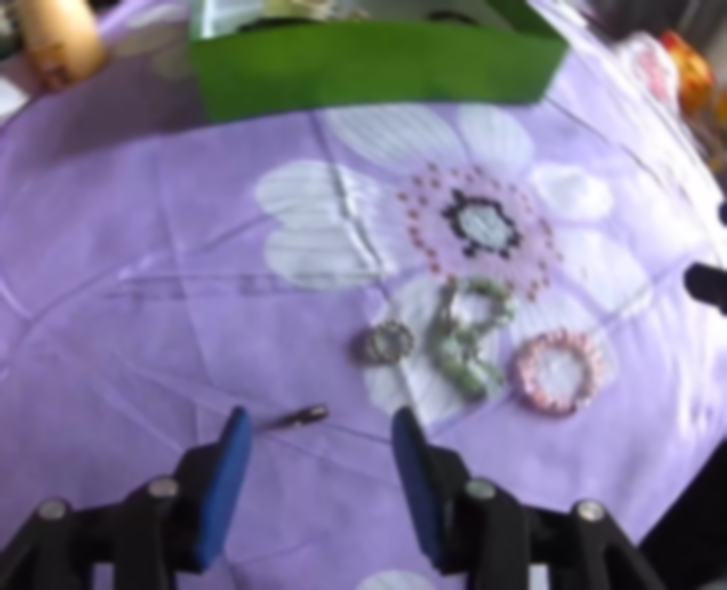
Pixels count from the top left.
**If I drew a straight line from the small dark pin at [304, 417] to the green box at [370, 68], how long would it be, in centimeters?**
about 21.9 centimetres

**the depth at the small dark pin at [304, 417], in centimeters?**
about 17.4 centimetres

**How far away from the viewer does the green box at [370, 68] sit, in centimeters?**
about 22.7 centimetres

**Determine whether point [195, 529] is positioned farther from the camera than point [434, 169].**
no

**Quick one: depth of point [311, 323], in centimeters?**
about 19.4 centimetres

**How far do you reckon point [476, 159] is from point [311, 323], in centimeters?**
about 16.3 centimetres

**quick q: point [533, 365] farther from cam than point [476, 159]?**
no

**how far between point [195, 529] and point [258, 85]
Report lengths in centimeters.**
about 24.5 centimetres

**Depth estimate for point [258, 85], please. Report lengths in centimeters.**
about 21.9 centimetres

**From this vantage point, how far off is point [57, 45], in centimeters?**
about 20.6 centimetres

